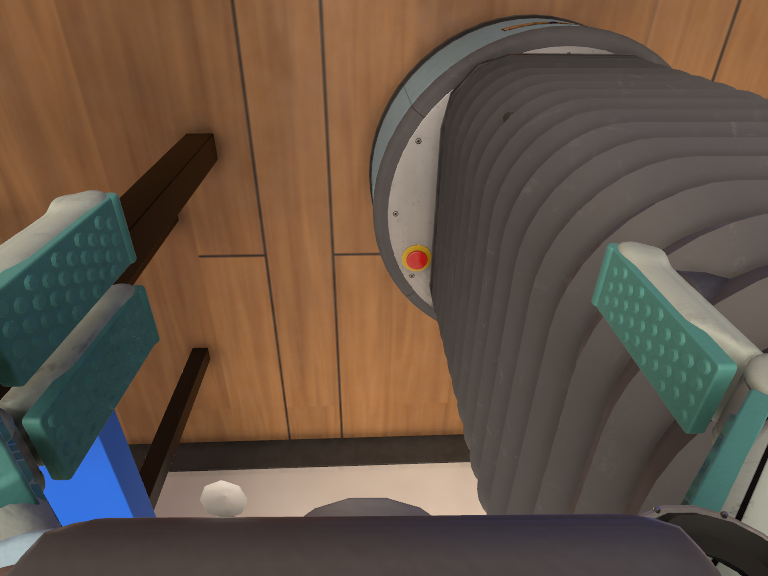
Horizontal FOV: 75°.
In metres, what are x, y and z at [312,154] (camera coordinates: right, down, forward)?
(-0.135, -0.251, 0.942)

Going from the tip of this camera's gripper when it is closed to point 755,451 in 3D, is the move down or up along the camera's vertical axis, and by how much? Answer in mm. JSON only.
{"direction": "down", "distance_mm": 28}

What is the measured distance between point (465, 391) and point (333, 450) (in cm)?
83.3

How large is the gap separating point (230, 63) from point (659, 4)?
727 millimetres

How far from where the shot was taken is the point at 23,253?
92mm

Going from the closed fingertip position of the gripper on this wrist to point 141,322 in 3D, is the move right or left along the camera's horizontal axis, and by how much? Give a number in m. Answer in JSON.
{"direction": "left", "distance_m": 0.061}

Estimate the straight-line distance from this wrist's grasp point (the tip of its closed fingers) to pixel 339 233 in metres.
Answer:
0.911

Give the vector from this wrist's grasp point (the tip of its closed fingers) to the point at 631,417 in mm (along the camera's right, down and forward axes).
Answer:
(114, 62, 91)

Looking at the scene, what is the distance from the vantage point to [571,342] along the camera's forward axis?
11.51 inches

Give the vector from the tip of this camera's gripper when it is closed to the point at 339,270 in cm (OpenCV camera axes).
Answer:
(-9.3, -3.3, 94.7)

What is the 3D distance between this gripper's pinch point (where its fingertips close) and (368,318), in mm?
1022

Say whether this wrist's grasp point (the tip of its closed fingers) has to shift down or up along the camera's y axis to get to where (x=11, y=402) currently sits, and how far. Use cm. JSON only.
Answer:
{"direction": "down", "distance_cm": 2.7}

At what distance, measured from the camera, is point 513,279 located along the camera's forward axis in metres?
0.376

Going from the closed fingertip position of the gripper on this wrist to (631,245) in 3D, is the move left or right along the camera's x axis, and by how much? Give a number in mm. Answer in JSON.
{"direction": "right", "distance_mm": 65}

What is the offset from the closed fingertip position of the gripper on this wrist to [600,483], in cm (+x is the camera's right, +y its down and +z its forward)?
(11.1, 10.2, 11.8)

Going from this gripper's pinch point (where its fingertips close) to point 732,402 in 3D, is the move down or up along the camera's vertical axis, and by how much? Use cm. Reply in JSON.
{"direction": "down", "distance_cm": 2.5}

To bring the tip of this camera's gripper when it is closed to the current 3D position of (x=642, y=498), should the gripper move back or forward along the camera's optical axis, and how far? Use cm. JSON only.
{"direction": "forward", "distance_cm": 7.7}

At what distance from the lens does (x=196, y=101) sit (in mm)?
882

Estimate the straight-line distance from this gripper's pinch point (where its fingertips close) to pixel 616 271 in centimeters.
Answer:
6.1

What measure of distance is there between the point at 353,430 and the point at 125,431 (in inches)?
23.43
